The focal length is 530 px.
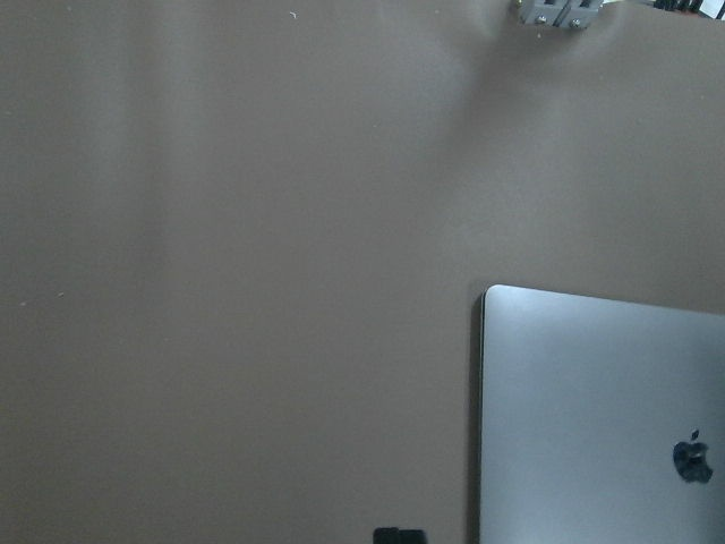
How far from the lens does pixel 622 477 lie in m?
0.36

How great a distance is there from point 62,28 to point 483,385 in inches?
16.08

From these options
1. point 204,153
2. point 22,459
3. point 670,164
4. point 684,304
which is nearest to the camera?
point 22,459

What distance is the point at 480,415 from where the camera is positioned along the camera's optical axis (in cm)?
36.0

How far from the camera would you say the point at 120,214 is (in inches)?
14.43

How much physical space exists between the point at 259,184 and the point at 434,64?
182 millimetres

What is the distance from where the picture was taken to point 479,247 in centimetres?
40.2

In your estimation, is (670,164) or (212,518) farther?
(670,164)

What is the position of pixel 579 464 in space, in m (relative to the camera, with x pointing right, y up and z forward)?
(0.147, -0.129, 0.358)

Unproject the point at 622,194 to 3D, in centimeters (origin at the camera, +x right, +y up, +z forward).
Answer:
(21.4, 6.7, 43.5)

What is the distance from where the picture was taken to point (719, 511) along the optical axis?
0.36 m

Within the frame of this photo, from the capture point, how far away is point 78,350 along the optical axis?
339 millimetres

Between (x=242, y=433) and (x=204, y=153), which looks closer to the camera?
(x=242, y=433)

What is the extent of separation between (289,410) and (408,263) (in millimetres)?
134

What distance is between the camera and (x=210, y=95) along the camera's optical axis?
0.40m

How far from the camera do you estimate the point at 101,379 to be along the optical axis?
336 millimetres

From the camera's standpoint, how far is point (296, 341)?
36.2cm

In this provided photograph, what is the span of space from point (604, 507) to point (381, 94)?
343mm

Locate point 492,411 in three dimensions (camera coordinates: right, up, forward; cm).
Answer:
(8.8, -9.3, 35.9)

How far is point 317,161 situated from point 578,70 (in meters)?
0.25

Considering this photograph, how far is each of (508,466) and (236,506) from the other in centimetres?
17.8

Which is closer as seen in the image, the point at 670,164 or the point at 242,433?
the point at 242,433

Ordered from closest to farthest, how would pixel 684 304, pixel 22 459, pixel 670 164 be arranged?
pixel 22 459
pixel 684 304
pixel 670 164
